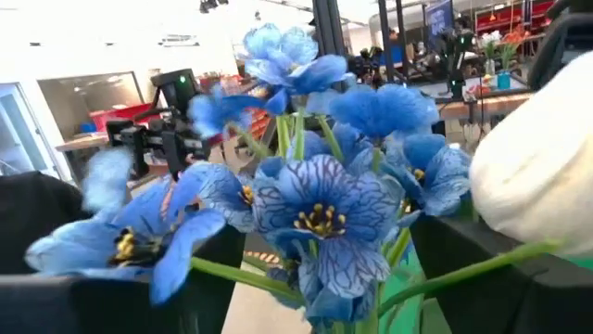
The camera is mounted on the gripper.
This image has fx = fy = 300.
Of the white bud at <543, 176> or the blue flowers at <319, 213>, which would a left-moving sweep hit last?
the blue flowers

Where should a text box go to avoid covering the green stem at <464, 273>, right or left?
left

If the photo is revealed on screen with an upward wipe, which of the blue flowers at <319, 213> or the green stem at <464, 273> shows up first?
the green stem

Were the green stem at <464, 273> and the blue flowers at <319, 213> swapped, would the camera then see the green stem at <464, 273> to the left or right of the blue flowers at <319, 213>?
left

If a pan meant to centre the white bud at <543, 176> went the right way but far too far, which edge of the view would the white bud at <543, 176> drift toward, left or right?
left

